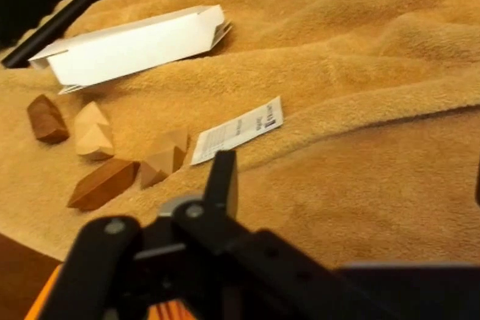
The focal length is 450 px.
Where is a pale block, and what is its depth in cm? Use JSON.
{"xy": [93, 131], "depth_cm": 42.4}
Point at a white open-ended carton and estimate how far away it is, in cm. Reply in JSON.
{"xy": [139, 48], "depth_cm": 44.7}
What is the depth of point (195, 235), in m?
0.105
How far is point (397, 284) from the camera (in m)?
0.091
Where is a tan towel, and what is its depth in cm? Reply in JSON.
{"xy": [432, 63], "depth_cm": 34.6}
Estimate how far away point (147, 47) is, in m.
0.448
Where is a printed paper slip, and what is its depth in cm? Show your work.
Location: (239, 130)
Edge pixels: (192, 152), (282, 110)
Apparent size = sqrt((282 - 192)^2 + (152 - 110)^2) = 99 px
True size: about 8.1 cm
Distance from the camera = focal length * true size / apparent size = 450 * 8.1 / 99 = 36.8 cm
